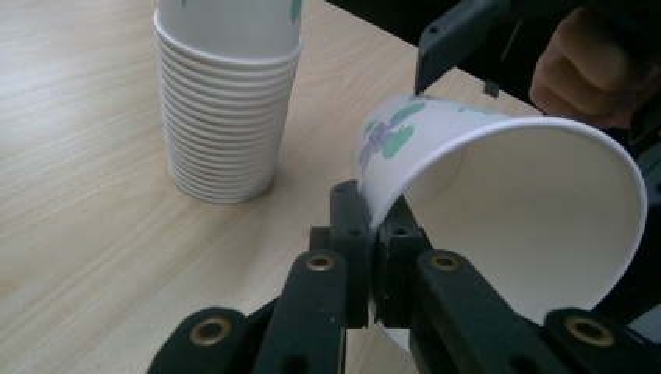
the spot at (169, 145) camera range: 20 cm
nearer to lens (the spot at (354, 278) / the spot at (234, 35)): The spot at (354, 278)
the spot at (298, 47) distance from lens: 17 cm
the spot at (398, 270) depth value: 7 cm
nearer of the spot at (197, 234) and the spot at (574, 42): The spot at (574, 42)
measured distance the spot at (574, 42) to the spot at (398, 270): 15 cm
